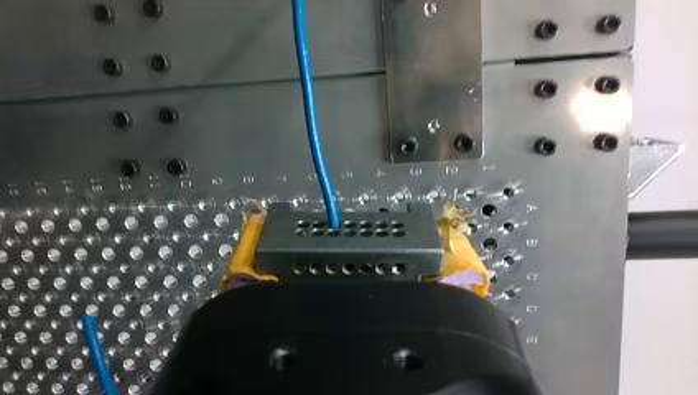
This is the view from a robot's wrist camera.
1. Pixel x=361, y=186 and pixel x=43, y=315: which one is nearer to the camera?
pixel x=361, y=186
2. In this picture, how far from the camera is pixel x=257, y=69?
28.0 centimetres
3. I'm wondering how far pixel x=257, y=69 is from pixel x=674, y=241.
26.3 centimetres
4. How far do you reckon pixel x=79, y=125 is from pixel x=414, y=101?
20.5 centimetres
5. How far away does pixel x=208, y=89 sit from the point where this was shot?
28.8 centimetres
